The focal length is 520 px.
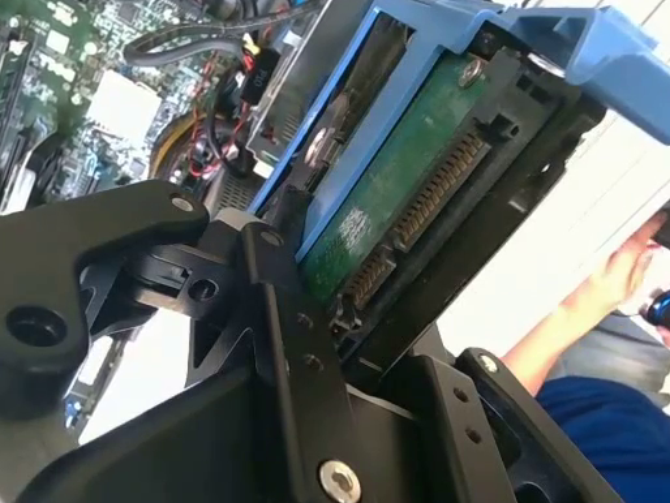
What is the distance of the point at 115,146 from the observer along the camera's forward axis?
40.3 centimetres

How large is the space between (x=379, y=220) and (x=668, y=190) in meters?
0.465

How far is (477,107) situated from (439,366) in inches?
1.99

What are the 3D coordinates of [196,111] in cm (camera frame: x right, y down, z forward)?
(-9.4, -9.5, 34.5)

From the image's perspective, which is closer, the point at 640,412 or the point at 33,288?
the point at 33,288

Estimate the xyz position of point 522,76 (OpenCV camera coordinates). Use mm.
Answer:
(31, -29, 88)

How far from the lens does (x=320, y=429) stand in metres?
0.071

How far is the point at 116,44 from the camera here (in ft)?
1.200

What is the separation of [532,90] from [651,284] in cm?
66.4

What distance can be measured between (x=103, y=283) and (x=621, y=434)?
0.831 meters

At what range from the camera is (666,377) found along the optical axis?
87.9 centimetres

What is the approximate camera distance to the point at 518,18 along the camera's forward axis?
9.4cm

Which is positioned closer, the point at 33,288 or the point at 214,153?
the point at 33,288

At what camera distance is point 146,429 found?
0.216ft

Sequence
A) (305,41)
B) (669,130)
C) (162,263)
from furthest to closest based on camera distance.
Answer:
1. (305,41)
2. (162,263)
3. (669,130)

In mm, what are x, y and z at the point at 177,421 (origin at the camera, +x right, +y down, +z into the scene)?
(-21, 23, 69)

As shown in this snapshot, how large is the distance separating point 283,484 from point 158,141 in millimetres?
321

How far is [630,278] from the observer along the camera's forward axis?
1.720 ft

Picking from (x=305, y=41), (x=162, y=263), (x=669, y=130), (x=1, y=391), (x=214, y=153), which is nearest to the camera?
(x=1, y=391)

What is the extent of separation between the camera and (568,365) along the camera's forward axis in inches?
34.26

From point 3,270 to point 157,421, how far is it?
3.0 cm

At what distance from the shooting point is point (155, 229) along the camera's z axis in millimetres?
96
